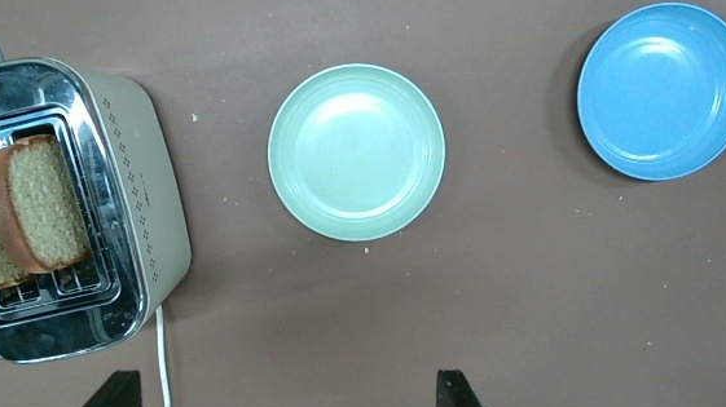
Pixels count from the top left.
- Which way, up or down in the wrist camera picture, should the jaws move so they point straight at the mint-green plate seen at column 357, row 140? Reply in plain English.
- In the wrist camera frame, the gripper points at the mint-green plate seen at column 357, row 140 by going up.
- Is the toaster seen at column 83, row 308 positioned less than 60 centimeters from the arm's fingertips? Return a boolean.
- true
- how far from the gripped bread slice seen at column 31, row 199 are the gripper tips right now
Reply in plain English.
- Right now, the gripped bread slice seen at column 31, row 199 is 30.6 centimeters from the gripper tips.
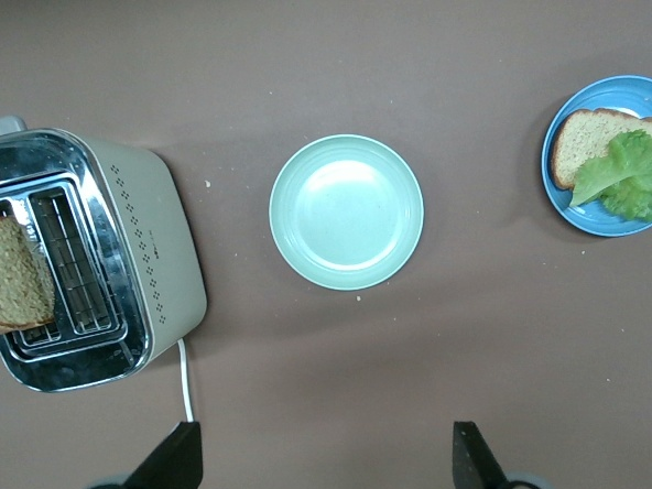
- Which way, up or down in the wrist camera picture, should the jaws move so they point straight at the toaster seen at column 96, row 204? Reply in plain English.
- In the wrist camera frame, the gripper points at the toaster seen at column 96, row 204 by going up.
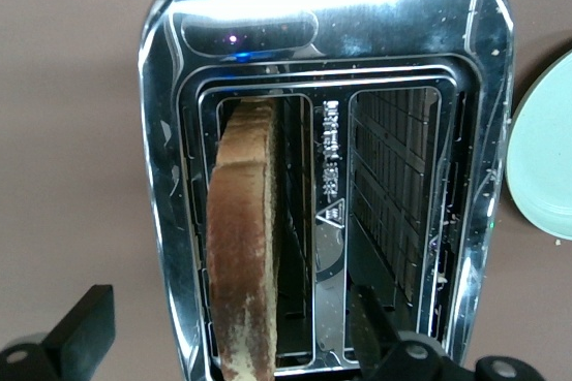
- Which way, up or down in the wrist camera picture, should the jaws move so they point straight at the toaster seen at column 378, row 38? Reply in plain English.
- In the wrist camera frame, the gripper points at the toaster seen at column 378, row 38 by going up.
